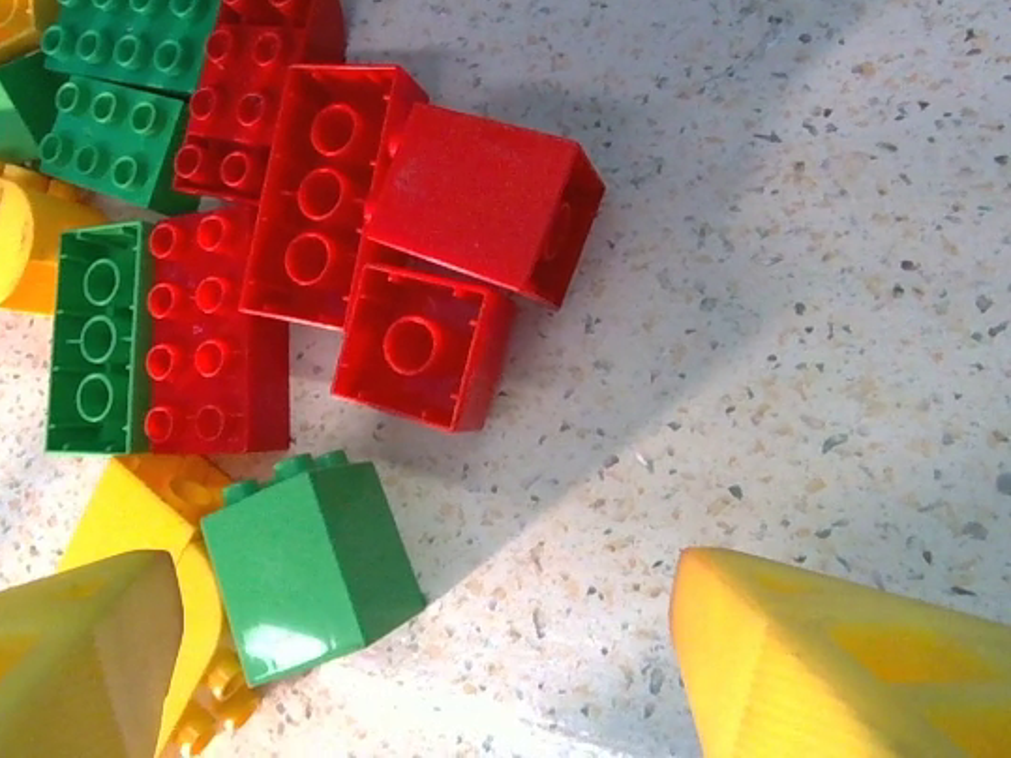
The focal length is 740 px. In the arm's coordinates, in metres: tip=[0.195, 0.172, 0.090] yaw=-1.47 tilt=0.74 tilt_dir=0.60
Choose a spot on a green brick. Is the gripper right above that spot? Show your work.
Green brick: at (310, 563)
Going straight down, the gripper lands at: (567, 523)
Offset right in the image ≈ -0.048 m
Offset up in the image ≈ -0.006 m
Image right, in the arm's axes = (cos(yaw), sin(yaw)) = (cos(-1.47), sin(-1.47)) = (0.101, -0.995)
Image up, in the arm's axes = (-sin(yaw), cos(yaw)) = (0.995, 0.101)
Move = offset right × image right + offset up × image up = -0.048 × (0.101, -0.995) + (-0.006) × (0.995, 0.101) = (-0.011, 0.047) m
Target = tip + move = (0.195, 0.172) + (-0.011, 0.047) = (0.184, 0.219) m
Length of the move = √((-0.011)² + 0.047²) = 0.048 m
Lined up (within 0.02 m)? 0.048 ≥ 0.02, so no
